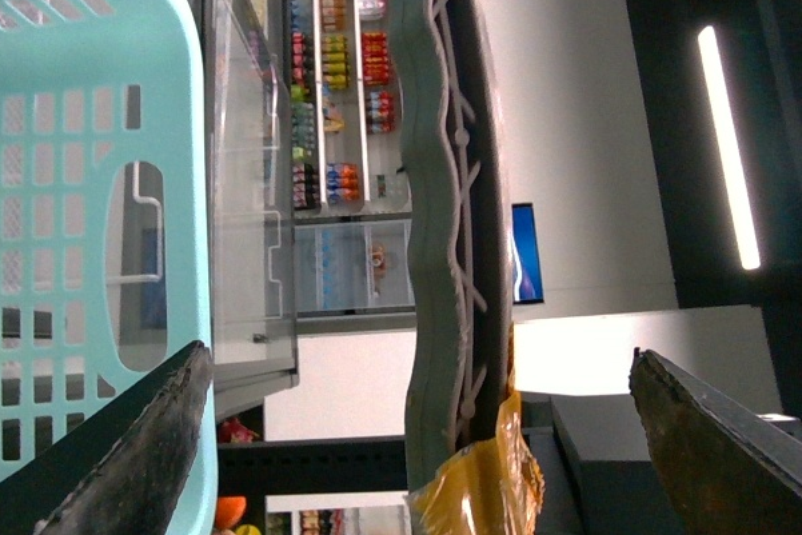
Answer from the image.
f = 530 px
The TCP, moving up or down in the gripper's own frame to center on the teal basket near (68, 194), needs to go 44 mm down.
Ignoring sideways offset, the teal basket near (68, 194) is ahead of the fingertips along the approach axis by 182 mm.
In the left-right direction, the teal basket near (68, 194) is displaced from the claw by 171 mm to the left.
